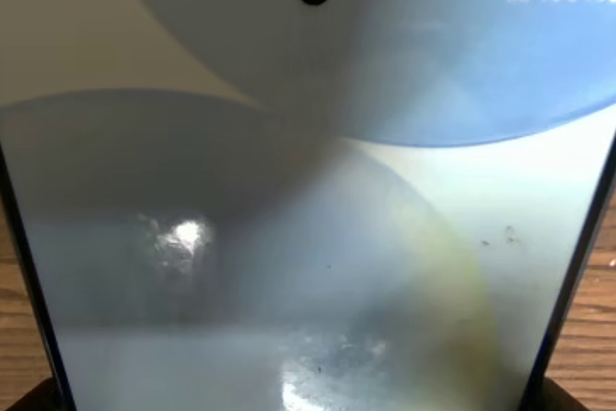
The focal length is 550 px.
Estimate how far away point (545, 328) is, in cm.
8.0
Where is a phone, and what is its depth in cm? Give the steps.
Pixel: (311, 216)
Opposite edges: (9, 223), (598, 223)
Size in the image = 598 - 9 = 589 px
Physical size ≈ 7.5 cm
Distance from the camera = focal length * physical size / size in the image = 550 * 7.5 / 589 = 7.0 cm
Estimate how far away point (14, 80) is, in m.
0.060
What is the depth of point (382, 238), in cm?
7.2
